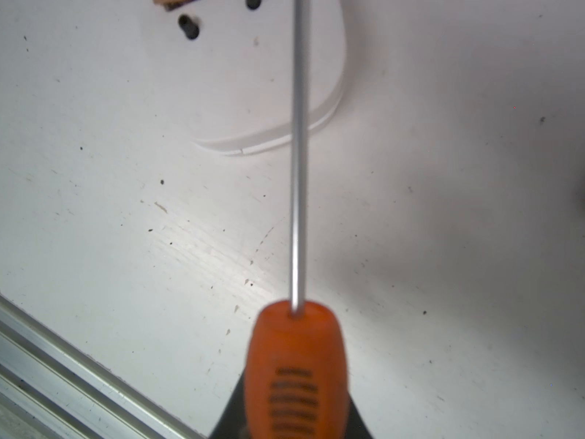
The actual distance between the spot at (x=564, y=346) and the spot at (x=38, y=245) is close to 339 millimeters.
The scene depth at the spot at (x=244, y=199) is 151 millimeters.
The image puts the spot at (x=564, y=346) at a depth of 146 millimeters.
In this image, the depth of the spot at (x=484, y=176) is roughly 140 millimeters.
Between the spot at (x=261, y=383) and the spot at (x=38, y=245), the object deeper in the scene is the spot at (x=38, y=245).
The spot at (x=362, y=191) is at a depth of 145 millimeters.
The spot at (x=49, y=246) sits 166 millimeters from the camera.
